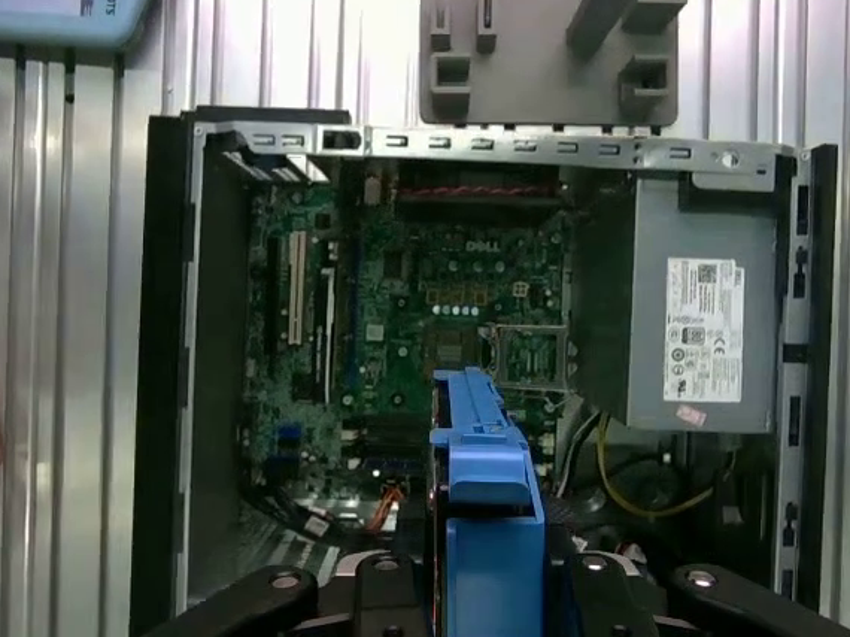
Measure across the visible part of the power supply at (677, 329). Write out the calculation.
Physical size: about 13.1 cm
Edge pixels: (669, 430), (690, 187)
Apparent size = sqrt((690 - 669)^2 + (430 - 187)^2) = 244 px
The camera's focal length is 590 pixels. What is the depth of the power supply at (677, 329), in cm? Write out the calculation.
Distance from the camera = focal length * physical size / apparent size = 590 * 13.1 / 244 = 31.7 cm
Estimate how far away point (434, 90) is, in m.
0.438
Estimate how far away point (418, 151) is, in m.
0.305
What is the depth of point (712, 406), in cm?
32.0
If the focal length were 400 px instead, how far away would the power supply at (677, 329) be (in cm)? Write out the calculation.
Distance from the camera = focal length * physical size / apparent size = 400 * 13.1 / 244 = 21.5 cm
